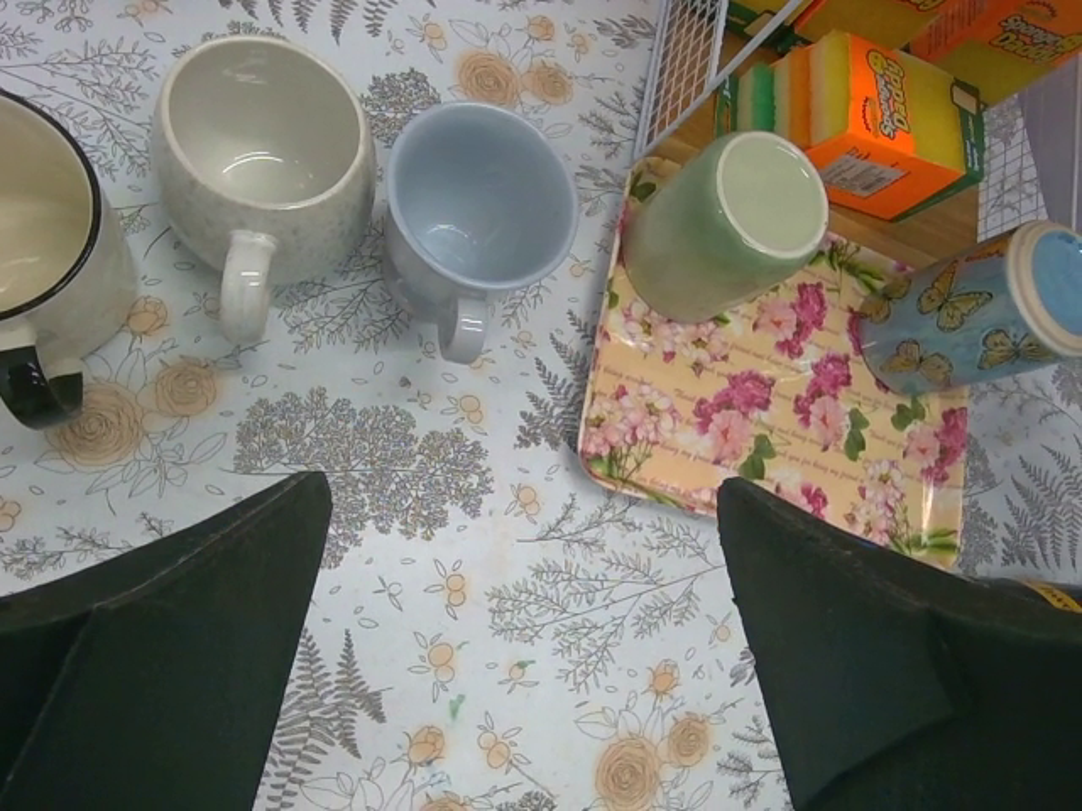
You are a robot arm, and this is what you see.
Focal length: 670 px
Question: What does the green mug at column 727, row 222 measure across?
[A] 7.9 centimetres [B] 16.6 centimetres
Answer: [A]

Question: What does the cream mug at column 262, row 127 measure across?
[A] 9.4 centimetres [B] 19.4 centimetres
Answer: [A]

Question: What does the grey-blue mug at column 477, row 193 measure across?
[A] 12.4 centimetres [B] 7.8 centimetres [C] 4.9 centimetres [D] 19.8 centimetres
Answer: [B]

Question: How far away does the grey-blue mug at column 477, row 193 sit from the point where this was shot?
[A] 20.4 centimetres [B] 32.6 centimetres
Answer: [B]

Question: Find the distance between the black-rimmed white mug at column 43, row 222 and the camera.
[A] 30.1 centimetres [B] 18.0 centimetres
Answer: [A]

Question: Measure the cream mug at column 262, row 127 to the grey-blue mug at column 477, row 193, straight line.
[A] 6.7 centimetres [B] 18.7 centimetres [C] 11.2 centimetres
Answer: [C]

